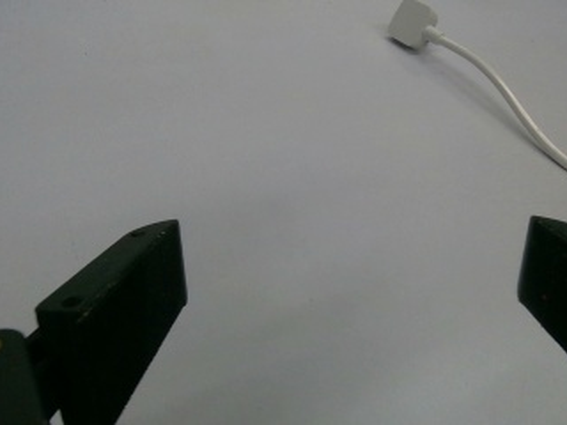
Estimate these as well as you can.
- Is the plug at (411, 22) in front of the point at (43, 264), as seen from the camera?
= nope
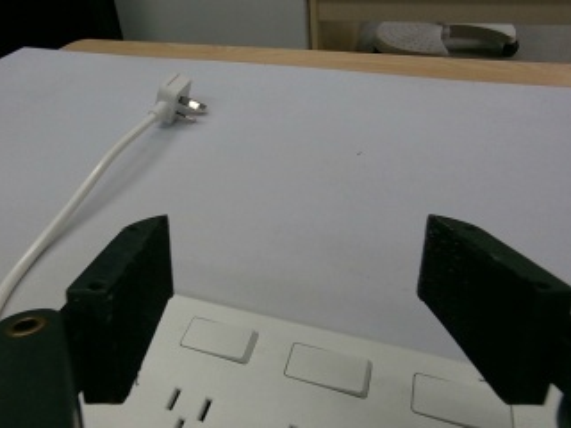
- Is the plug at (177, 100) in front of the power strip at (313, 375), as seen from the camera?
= nope
